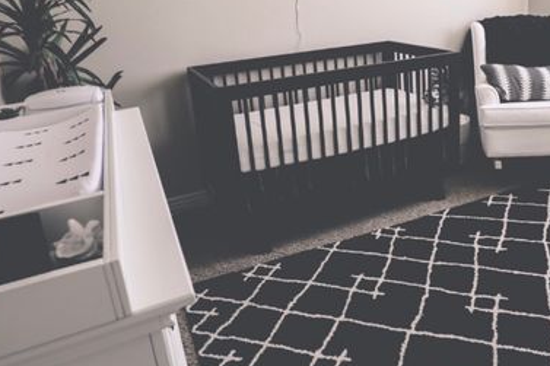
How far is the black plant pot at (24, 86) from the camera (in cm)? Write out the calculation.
Edge pixels: (0, 88), (44, 88)
Actual span ≈ 20.5 cm
Span in pixels = 44 - 0 = 44 px
Focal length ≈ 500 px
Distance = focal length × actual span / span in pixels = 500 × 20.5 / 44 = 233.0 cm
